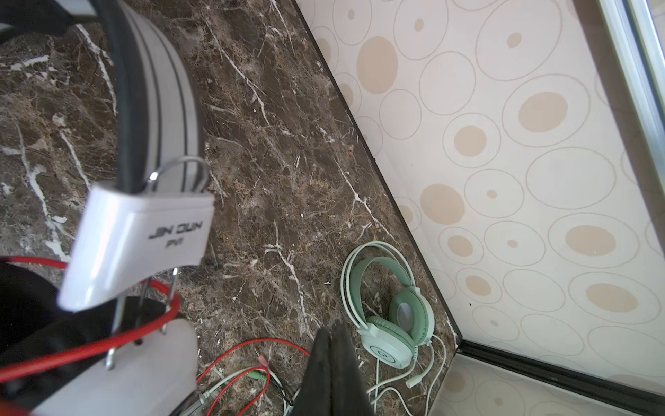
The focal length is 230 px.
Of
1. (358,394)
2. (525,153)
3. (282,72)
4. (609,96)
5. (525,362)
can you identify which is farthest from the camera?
(525,362)

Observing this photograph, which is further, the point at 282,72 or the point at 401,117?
the point at 401,117

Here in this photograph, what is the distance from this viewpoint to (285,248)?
430mm

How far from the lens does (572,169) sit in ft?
1.217

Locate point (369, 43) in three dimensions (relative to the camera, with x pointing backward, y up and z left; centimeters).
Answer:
(-50.2, 32.6, -8.1)

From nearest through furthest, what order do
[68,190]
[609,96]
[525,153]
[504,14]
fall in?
[68,190]
[609,96]
[504,14]
[525,153]

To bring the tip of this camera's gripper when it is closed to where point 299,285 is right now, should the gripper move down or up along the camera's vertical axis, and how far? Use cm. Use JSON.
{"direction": "down", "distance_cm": 9.0}

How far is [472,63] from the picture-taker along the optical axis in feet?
1.308

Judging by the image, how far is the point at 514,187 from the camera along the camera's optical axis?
44.0 cm

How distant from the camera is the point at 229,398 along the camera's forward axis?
1.126 ft

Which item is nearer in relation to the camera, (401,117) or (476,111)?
(476,111)

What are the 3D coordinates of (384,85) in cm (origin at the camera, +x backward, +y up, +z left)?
(-52.2, 25.1, -11.8)

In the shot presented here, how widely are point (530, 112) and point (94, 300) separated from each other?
523 mm

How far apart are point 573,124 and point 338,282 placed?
17.83 inches

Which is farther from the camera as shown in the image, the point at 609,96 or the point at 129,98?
the point at 609,96

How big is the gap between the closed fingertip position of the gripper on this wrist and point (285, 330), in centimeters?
35.4

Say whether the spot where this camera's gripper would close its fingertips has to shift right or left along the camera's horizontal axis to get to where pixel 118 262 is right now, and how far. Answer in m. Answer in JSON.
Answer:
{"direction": "left", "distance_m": 0.061}

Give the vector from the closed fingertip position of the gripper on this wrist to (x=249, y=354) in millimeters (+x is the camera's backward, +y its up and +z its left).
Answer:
(-272, -170, 129)

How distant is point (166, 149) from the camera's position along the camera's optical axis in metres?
0.078

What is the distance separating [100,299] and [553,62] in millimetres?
515

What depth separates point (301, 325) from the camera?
0.421 metres

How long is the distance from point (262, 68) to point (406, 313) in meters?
0.558

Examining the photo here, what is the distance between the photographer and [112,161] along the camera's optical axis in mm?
315

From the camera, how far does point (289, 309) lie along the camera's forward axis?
41.3 centimetres

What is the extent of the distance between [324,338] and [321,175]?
430mm

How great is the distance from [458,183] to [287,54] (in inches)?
17.99

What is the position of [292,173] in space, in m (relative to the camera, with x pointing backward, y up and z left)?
(-0.462, 0.059, 0.079)
